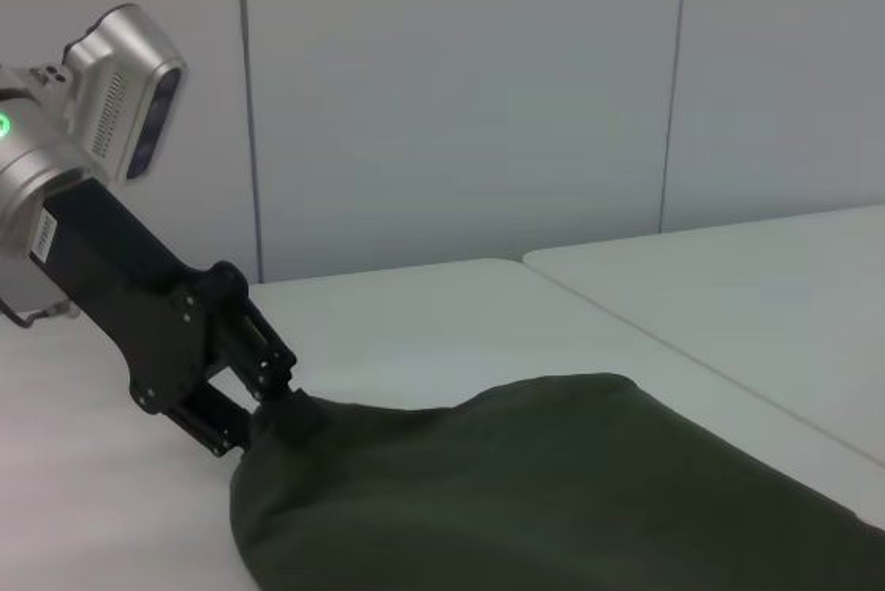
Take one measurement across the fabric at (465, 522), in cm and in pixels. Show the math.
Actual span: about 28.6 cm
Endpoints: (233, 522), (860, 522)
Span in pixels = 860 - 233 = 627 px
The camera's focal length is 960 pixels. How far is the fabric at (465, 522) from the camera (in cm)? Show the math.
Depth = focal length * actual span / span in pixels = 960 * 28.6 / 627 = 43.8 cm
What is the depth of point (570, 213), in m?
0.900
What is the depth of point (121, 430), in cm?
51.0
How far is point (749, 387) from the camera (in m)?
0.589
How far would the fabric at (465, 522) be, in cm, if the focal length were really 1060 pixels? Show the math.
Depth = focal length * actual span / span in pixels = 1060 * 28.6 / 627 = 48.4 cm
